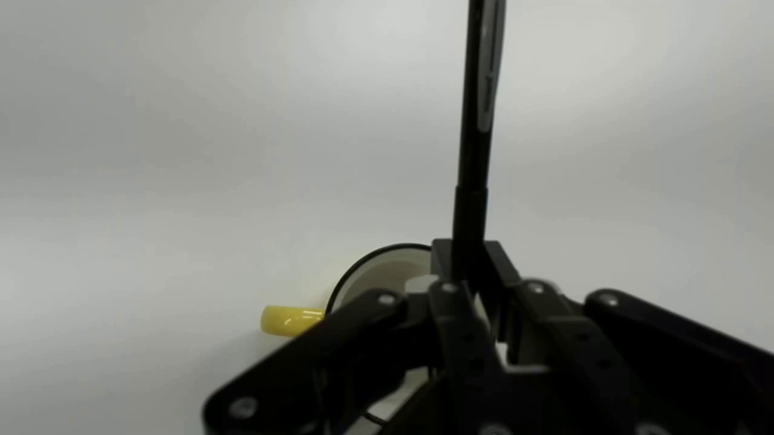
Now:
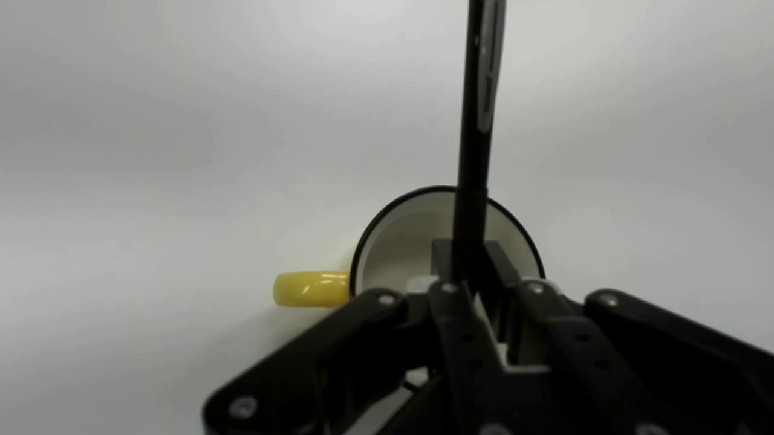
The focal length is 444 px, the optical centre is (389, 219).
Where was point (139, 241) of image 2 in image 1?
[150, 265]
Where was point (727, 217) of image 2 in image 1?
[686, 277]
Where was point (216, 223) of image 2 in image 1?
[218, 253]
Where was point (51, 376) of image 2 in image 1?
[63, 378]
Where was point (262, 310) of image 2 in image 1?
[249, 333]
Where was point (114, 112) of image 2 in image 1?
[138, 150]
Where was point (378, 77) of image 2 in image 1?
[372, 131]
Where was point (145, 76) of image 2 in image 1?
[168, 120]
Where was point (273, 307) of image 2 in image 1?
[260, 332]
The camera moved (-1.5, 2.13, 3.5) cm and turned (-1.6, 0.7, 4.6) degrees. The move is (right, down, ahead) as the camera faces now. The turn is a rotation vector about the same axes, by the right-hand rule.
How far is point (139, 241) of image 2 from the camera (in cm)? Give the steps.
Same point in image 1: (150, 265)
Lens distortion: small
Corrected for the turn = (150, 265) rotated by (1.6, -0.7, -4.6) degrees = (148, 272)
Parallax in y = 272 - 241 = 31 px
Pixels from centre = 272 - 219 = 53 px
Depth = (focal length * move down - pixels from centre * move ahead) / parallax = (444 * 2.13 - 53 * 3.5) / 31 = (945.72 - 185.5) / 31 = 760.22 / 31 = 24.5 cm
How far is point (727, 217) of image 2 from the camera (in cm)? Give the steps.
Same point in image 1: (686, 277)
Lens distortion: small
Corrected for the turn = (686, 277) rotated by (1.6, -0.7, -4.6) degrees = (681, 241)
Parallax in x = 681 - 727 = -46 px
Pixels from centre = 681 - 389 = 292 px
Depth = (focal length * move right - pixels from centre * move ahead) / parallax = (444 * (-1.5) - 292 * 3.5) / (-46) = (-666 - 1022) / (-46) = -1688 / (-46) = 36.7 cm
